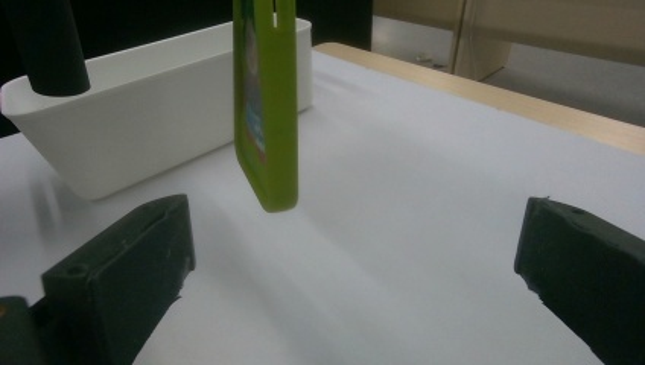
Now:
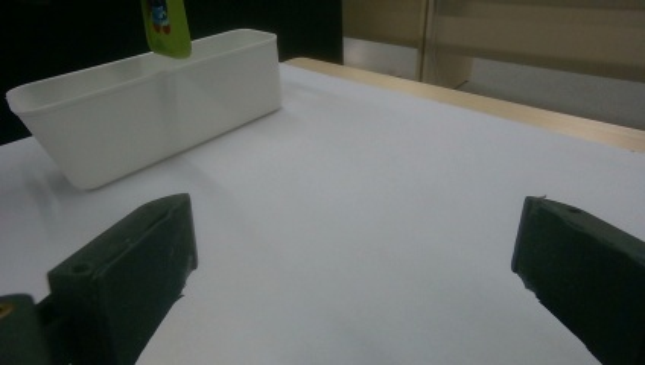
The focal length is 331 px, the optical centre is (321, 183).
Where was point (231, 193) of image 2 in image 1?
[254, 217]
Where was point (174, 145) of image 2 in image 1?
[190, 150]
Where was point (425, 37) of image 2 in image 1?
[462, 18]
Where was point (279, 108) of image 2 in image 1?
[308, 107]
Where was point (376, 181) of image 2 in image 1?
[427, 214]
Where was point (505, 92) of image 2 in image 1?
[545, 81]
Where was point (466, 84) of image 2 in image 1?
[502, 70]
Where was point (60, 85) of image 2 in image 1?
hidden
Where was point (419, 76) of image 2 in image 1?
[452, 63]
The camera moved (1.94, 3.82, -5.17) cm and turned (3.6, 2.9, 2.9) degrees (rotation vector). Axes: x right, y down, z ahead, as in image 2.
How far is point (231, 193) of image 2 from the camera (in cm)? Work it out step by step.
Match in image 1: (254, 217)
Lens distortion: small
Without the rotation = (254, 217) rotated by (-3.6, -2.9, -2.9) degrees = (238, 243)
Parallax in y = 243 - 193 = 50 px
Pixels from centre = 243 - 183 = 60 px
Depth = (focal length * move down - pixels from centre * move ahead) / parallax = (331 * 3.82 - 60 * (-5.17)) / 50 = (1264.42 - (-310.2)) / 50 = 1574.62 / 50 = 31.5 cm
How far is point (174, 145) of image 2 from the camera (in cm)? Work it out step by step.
Match in image 1: (190, 150)
Lens distortion: small
Without the rotation = (190, 150) rotated by (-3.6, -2.9, -2.9) degrees = (170, 178)
Parallax in y = 178 - 145 = 33 px
Pixels from centre = 178 - 183 = -5 px
Depth = (focal length * move down - pixels from centre * move ahead) / parallax = (331 * 3.82 - (-5) * (-5.17)) / 33 = (1264.42 - 25.85) / 33 = 1238.57 / 33 = 37.5 cm
